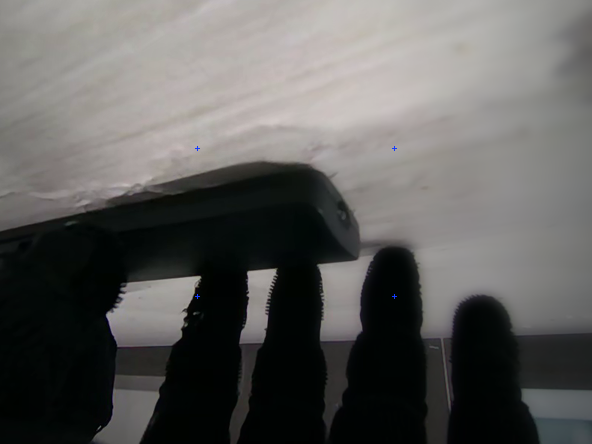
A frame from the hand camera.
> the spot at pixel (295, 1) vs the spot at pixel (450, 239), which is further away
spot at pixel (450, 239)
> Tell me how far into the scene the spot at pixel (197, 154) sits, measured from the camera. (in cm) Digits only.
8.8
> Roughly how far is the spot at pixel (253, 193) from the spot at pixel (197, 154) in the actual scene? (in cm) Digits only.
1.5
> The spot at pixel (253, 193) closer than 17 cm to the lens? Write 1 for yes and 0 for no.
1
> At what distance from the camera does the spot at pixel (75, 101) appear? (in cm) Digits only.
7.1
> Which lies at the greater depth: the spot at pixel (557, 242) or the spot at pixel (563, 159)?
spot at pixel (557, 242)
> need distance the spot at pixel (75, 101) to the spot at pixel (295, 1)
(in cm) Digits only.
4.4
